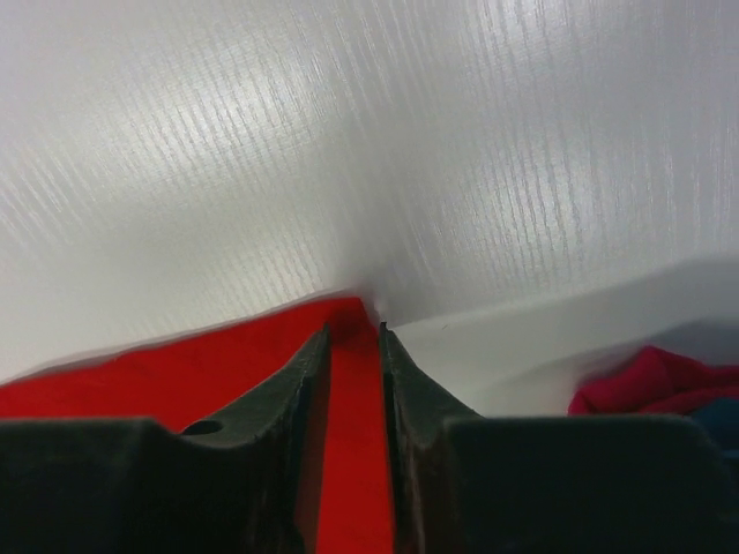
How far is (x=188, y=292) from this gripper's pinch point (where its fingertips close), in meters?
0.06

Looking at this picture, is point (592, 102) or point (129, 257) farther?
point (129, 257)

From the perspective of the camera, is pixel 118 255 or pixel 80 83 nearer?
pixel 80 83

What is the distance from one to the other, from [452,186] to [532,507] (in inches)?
4.43

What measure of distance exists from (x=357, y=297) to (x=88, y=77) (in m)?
0.10

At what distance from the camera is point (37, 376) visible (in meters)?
0.18

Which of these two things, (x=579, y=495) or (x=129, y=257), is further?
(x=129, y=257)

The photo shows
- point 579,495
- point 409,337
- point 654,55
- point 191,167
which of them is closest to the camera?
point 579,495

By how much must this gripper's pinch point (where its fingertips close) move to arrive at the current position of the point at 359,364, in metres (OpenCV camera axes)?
(0.001, 0.011, 0.016)

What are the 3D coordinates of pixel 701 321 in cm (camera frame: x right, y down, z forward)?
(11.0, 1.4, 15.0)

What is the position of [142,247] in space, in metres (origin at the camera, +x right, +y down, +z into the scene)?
(-0.076, -0.011, 0.149)

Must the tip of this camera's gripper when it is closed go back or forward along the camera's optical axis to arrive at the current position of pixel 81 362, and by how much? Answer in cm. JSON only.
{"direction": "forward", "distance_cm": 2.7}

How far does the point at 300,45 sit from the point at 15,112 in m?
0.09

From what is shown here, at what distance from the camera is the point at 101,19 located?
117 mm

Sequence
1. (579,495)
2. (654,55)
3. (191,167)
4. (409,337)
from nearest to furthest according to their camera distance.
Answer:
(579,495) < (654,55) < (191,167) < (409,337)

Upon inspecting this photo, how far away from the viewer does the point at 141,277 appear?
0.509 ft

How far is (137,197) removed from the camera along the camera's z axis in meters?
0.14

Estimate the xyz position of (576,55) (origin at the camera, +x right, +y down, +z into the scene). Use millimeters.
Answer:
(52, -57, 114)

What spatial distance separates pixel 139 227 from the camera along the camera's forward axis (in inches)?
5.74

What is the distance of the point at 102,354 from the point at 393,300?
0.12 m

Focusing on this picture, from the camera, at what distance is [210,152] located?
133 mm

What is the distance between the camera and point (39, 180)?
0.14m

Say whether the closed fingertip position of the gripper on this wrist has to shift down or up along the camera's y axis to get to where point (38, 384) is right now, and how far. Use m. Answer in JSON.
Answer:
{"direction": "down", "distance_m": 0.023}

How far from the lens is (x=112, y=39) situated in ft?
0.39

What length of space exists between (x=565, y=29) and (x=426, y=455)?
0.11 m

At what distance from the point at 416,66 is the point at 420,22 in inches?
0.40

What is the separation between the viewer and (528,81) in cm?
11.8
